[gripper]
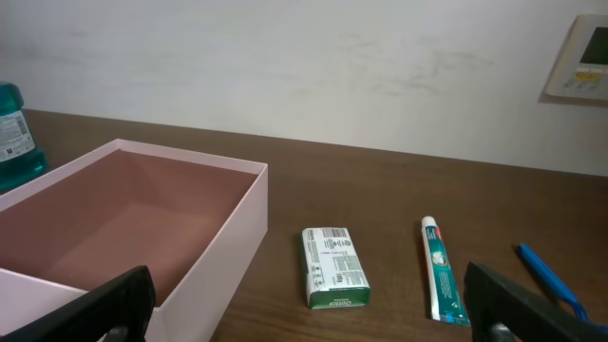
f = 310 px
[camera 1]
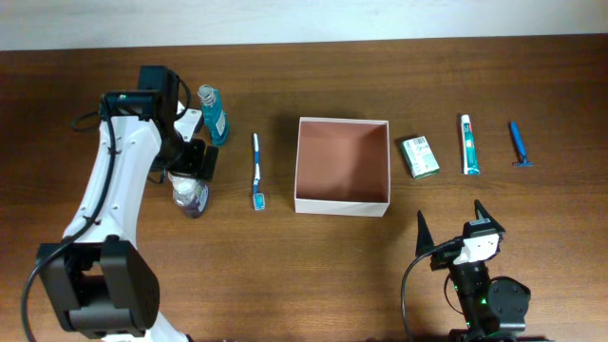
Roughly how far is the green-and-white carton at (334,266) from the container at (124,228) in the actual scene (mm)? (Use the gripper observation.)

253 millimetres.

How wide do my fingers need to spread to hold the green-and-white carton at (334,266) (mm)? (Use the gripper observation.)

54 millimetres.

